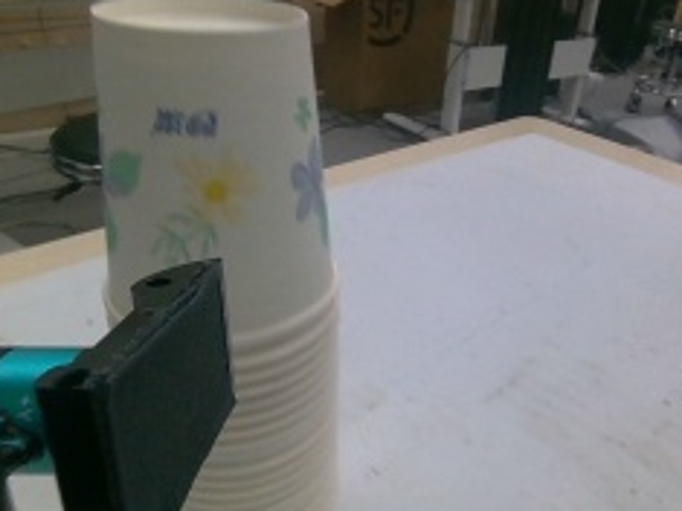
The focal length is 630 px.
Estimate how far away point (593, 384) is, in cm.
33.1
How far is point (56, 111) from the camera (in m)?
2.27
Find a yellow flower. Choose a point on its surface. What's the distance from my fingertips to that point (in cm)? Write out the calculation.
Where the fingertips would meet: at (463, 331), depth ≈ 11.4 cm
Yellow flower: at (222, 181), depth ≈ 15.4 cm
Ahead = object depth - fingertip depth = 15.4 - 11.4 = 4.0 cm
Right of the fingertips ≈ -5.5 cm
Down from the fingertips ≈ -3.4 cm
Total distance = √(ahead² + right² + down²) = √(4.0² + (-5.5)² + (-3.4)²) = 7.6 cm
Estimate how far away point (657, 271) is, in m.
0.44
